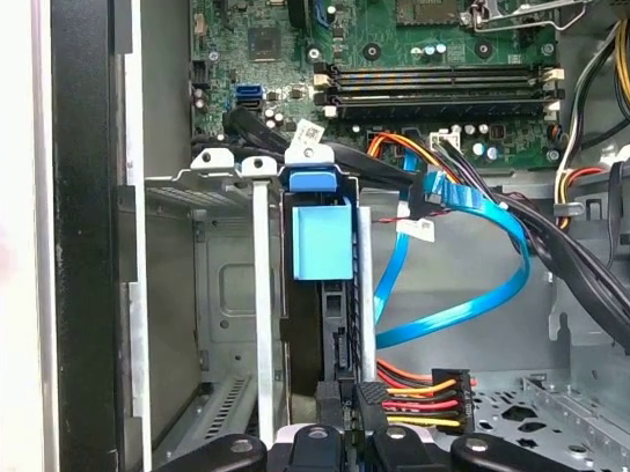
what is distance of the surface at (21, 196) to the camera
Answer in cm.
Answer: Around 32.1 centimeters.
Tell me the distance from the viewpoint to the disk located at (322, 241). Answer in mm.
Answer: Around 162 millimeters.
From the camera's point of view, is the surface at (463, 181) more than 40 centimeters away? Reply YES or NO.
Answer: NO.
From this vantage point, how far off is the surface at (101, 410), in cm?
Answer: Around 14.5 centimeters.
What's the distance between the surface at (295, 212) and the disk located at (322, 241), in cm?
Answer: Around 1.4 centimeters.
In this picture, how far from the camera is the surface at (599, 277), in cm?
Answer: Around 22.0 centimeters.
